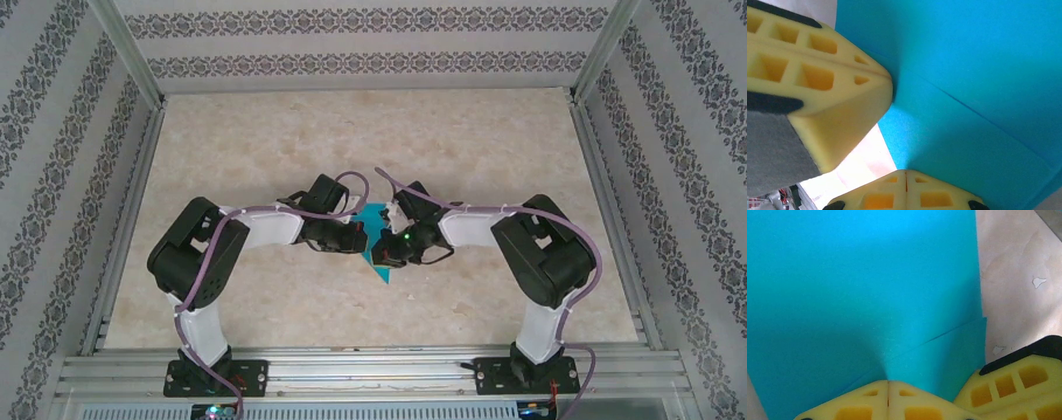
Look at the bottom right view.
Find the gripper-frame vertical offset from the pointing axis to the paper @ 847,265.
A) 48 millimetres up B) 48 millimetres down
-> A
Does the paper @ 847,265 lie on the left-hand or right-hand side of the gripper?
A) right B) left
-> B
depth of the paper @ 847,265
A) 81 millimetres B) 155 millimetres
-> A
